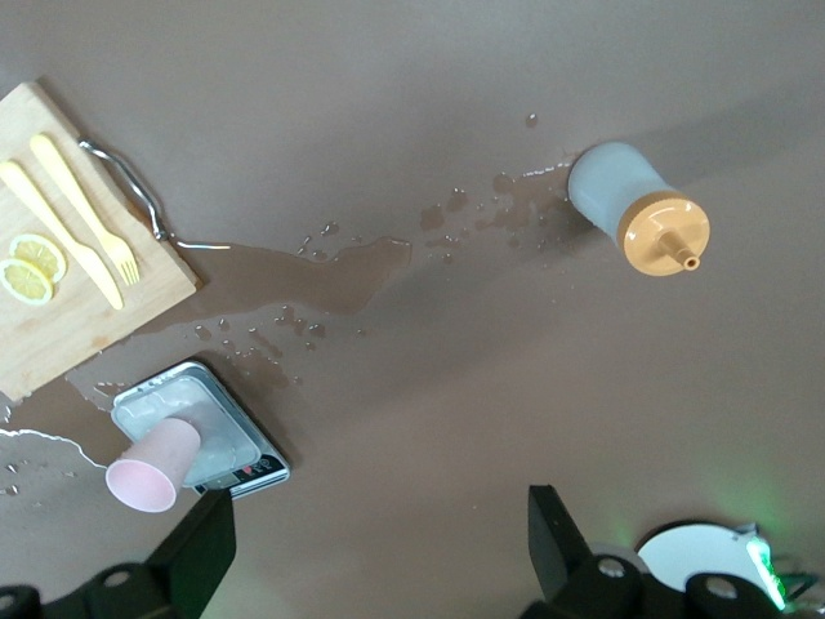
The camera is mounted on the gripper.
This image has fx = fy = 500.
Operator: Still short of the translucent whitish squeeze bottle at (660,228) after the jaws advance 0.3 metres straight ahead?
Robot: Nope
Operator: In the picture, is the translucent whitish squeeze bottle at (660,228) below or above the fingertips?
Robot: Above
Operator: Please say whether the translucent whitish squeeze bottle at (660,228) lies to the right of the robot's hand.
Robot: Yep
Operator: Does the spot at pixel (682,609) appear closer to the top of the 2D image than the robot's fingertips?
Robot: Nope
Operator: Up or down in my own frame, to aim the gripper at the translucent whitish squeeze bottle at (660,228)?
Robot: Up
